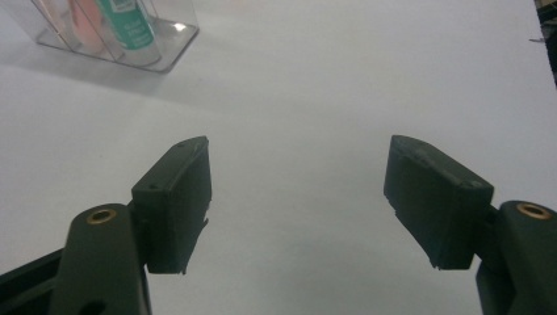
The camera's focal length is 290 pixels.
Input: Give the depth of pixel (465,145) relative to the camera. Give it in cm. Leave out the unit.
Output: 17.6
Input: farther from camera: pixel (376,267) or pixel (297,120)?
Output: pixel (297,120)
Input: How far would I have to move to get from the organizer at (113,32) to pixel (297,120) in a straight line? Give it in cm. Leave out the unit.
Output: 13.6
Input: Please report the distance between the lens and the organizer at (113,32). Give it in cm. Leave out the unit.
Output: 18.9
